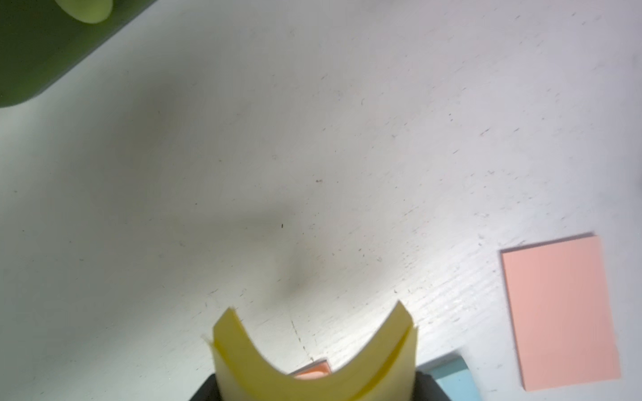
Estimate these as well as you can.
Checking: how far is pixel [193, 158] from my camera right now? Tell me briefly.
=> Approximately 0.189 metres.
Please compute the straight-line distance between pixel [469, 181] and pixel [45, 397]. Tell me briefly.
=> Somewhere around 0.308 metres.
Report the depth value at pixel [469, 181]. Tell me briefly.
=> 0.170 metres, roughly.
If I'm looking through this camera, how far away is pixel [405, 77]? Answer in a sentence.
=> I'd estimate 0.174 metres.
